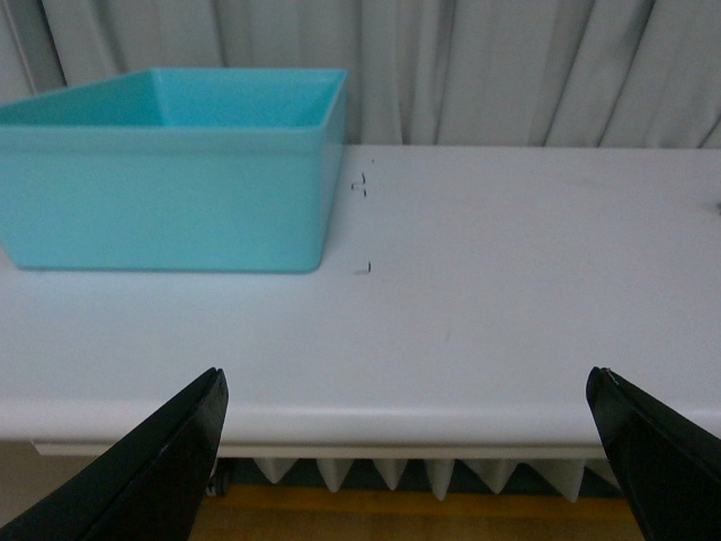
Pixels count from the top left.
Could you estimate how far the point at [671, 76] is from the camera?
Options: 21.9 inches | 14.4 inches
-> 21.9 inches
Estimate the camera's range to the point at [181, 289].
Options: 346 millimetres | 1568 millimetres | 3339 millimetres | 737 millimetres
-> 346 millimetres
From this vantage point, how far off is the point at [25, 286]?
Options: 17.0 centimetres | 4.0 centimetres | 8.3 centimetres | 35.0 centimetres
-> 35.0 centimetres
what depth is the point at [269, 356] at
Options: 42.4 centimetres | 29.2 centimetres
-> 29.2 centimetres
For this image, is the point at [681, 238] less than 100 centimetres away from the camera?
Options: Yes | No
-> Yes
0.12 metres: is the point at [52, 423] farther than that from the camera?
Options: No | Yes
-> Yes
